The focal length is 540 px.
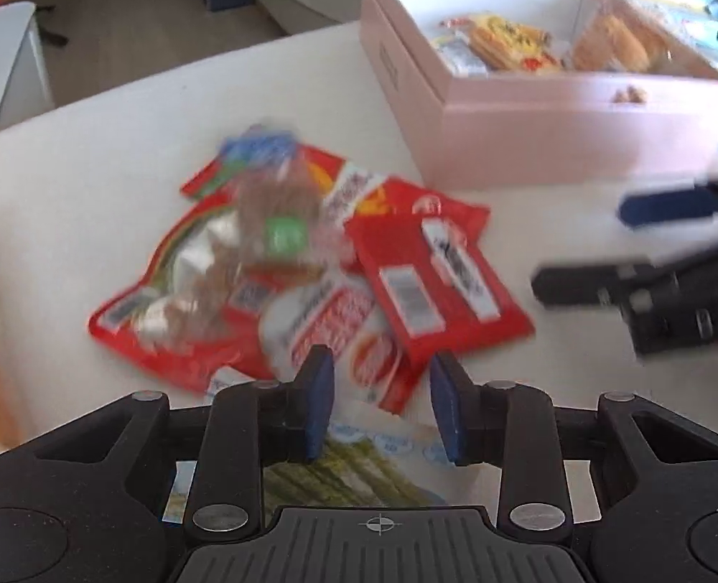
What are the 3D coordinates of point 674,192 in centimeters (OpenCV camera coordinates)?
(15.9, -4.7, 23.4)

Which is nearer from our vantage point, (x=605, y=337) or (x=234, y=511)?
(x=234, y=511)

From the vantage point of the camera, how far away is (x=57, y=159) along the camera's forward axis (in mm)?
276

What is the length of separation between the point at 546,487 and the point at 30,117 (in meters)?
0.911

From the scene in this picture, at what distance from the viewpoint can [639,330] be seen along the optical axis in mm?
157

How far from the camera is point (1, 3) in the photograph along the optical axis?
4.068 ft

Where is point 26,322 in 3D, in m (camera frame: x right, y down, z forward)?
(-0.144, 0.017, 0.202)

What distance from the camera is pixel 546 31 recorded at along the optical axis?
39.5cm

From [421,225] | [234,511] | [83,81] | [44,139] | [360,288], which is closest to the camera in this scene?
[234,511]

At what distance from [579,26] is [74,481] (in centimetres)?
46.9

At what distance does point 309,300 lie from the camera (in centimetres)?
19.8

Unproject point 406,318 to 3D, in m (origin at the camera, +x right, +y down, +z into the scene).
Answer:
(0.017, 0.010, 0.196)

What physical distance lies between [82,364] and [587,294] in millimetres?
197

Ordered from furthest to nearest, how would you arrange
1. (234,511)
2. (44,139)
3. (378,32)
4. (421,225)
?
(378,32)
(44,139)
(421,225)
(234,511)

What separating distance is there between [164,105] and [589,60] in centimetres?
29.3

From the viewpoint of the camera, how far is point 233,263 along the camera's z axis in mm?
205

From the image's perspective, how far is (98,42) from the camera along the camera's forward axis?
1560mm

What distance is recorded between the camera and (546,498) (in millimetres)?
67

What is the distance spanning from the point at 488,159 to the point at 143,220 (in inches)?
6.85

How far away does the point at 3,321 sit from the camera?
0.202 meters

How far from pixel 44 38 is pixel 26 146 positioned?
5.700ft

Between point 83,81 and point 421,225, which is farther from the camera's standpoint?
point 83,81

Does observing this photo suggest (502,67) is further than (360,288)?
Yes
